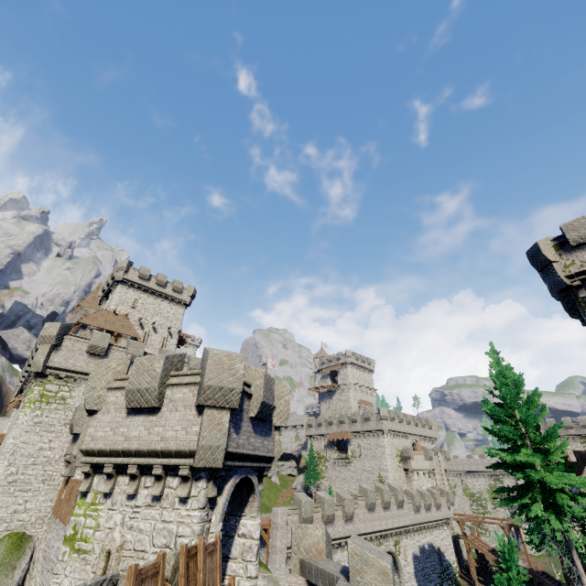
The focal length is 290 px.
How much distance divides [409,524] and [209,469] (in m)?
37.9

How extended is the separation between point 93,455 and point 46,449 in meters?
16.3

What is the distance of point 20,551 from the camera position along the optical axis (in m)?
18.0

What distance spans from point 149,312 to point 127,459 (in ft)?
117

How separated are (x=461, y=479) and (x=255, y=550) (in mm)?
80583

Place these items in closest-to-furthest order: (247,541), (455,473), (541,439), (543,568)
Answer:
(247,541) < (541,439) < (543,568) < (455,473)

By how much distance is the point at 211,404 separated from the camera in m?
9.74

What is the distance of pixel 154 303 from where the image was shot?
142 ft

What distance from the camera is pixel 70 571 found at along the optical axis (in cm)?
901

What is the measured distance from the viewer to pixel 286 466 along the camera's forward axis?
67562 mm

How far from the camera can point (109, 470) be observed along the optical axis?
32.5ft

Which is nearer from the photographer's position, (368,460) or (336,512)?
(336,512)

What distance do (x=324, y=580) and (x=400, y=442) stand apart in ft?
170

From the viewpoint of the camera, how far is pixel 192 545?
7820mm

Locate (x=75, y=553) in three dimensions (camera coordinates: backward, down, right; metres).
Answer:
(-9.23, 8.21, -6.85)

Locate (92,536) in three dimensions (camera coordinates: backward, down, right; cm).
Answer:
(-934, 775, -638)

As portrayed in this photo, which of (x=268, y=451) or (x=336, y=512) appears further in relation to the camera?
(x=336, y=512)

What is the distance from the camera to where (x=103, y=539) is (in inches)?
362

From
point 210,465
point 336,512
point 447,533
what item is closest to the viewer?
point 210,465

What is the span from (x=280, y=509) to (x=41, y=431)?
1944 cm

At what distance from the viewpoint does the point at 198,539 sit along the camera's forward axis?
8.59 m

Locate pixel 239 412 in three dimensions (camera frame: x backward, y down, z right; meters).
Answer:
(-10.94, 4.46, -2.00)
